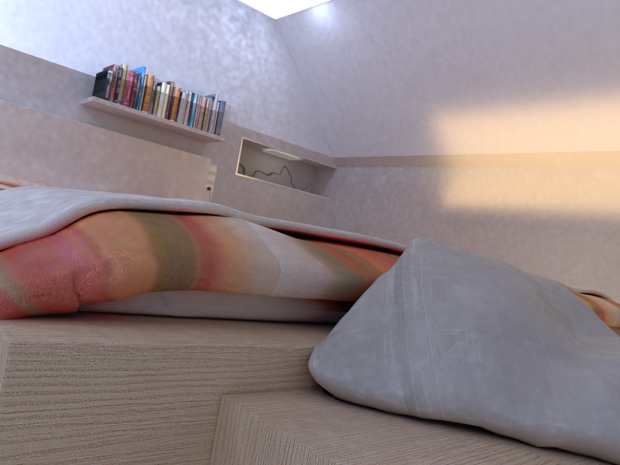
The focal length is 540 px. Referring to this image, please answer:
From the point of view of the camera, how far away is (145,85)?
3380 mm

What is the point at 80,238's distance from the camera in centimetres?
59

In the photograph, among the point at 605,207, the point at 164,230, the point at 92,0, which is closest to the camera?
the point at 164,230

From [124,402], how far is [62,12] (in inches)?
132

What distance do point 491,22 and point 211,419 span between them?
306 cm

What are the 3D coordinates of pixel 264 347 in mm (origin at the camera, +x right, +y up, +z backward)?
(-51, -130, -606)

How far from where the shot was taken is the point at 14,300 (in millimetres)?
510

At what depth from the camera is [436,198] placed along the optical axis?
3.93m

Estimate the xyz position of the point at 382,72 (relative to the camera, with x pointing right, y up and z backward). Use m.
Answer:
(0.51, 1.13, -3.80)

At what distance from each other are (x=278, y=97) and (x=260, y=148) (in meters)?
0.46

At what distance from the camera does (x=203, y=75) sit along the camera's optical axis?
386 cm

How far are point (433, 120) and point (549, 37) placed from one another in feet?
3.28

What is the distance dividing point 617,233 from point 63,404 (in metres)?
3.17

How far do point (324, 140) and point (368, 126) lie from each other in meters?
0.56

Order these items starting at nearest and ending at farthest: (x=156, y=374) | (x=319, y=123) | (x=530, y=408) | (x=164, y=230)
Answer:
1. (x=156, y=374)
2. (x=530, y=408)
3. (x=164, y=230)
4. (x=319, y=123)

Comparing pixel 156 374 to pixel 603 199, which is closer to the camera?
pixel 156 374

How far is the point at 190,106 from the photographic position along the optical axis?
360 cm

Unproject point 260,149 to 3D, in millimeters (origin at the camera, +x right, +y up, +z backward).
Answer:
(-422, 704, -4539)

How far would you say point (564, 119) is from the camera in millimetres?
3088

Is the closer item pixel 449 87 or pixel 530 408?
pixel 530 408

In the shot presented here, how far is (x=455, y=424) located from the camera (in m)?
0.62

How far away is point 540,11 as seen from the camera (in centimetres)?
283

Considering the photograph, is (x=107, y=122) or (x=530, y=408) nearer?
(x=530, y=408)
